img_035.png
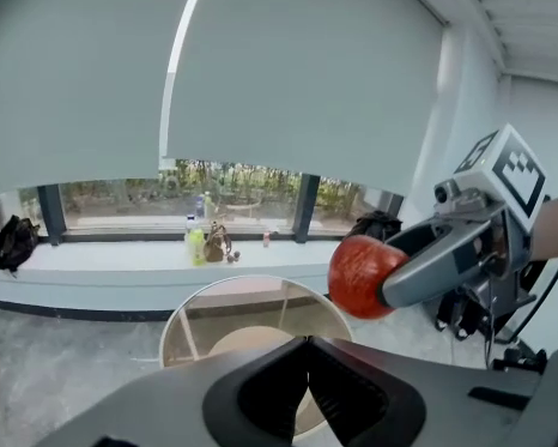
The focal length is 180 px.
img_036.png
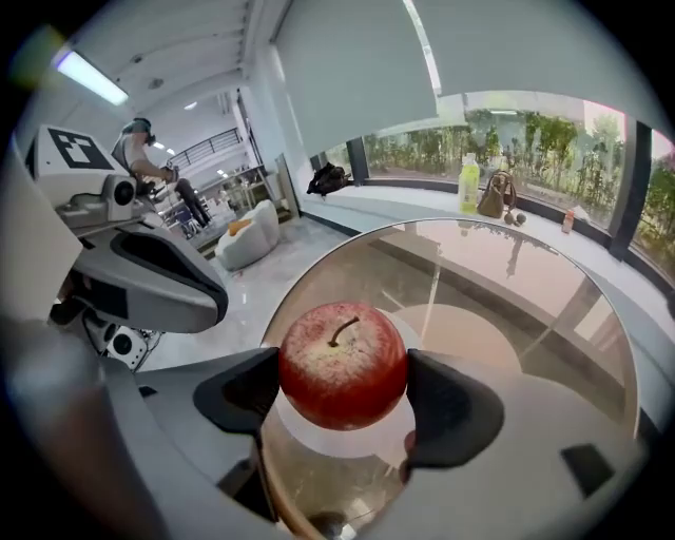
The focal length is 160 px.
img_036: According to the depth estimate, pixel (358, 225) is 128.0 centimeters from the camera.
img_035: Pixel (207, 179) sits 114.4 centimeters from the camera.
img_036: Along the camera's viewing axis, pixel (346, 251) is 37.7 centimeters out.
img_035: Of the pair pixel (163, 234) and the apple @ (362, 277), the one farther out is pixel (163, 234).
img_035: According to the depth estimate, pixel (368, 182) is 125.1 centimeters from the camera.
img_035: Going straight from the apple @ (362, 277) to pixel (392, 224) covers 153.6 centimeters.
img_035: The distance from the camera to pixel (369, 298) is 12.7 centimeters.
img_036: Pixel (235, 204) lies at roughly 379.7 centimeters from the camera.
